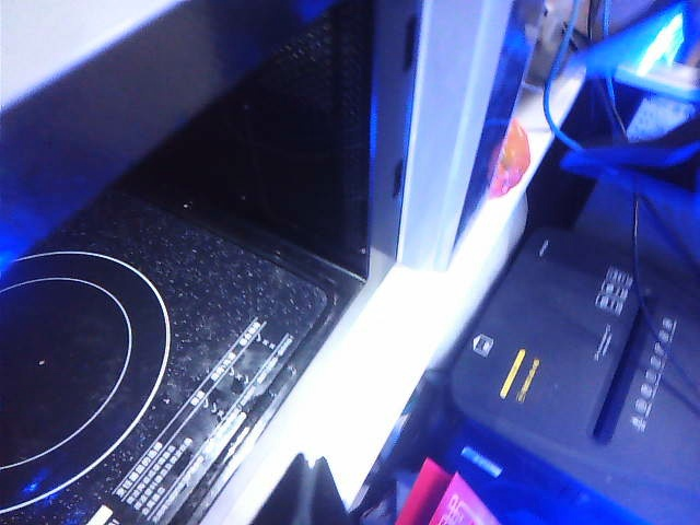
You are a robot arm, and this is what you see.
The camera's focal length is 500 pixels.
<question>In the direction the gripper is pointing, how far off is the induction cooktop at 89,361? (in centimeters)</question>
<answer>Roughly 14.4 cm.</answer>
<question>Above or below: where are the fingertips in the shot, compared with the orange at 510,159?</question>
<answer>Below.</answer>
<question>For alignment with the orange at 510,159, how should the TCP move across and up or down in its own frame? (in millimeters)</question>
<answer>Right by 125 mm; down by 39 mm.</answer>
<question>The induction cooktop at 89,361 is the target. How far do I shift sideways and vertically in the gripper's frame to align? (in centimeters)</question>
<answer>Left by 13.8 cm; down by 9.7 cm.</answer>
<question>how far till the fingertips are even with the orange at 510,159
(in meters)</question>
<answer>Roughly 0.320 m.</answer>
